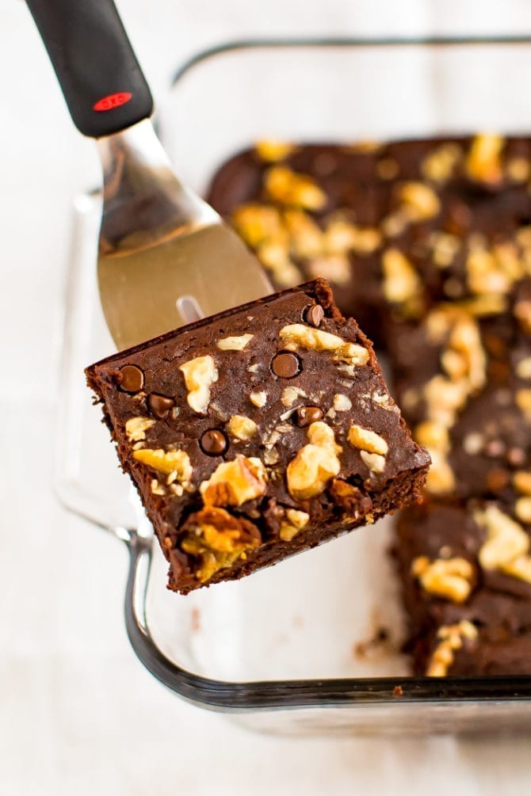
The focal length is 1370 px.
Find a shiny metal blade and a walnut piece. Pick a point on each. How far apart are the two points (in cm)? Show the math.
Shiny metal blade: at (163, 246), depth ≈ 32.2 cm
Walnut piece: at (322, 343), depth ≈ 29.0 cm
Offset in the image plane ≈ 4.3 cm
Depth offset = 32.2 − 29.0 = 3.2 cm
Total distance = √(offset in the image plane² + depth offset²) = √(4.3² + 3.2²) = 5.4 cm
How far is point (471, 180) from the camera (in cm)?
40.5
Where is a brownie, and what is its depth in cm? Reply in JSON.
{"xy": [257, 435], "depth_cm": 28.4}
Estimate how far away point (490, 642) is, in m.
0.35
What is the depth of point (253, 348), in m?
0.29
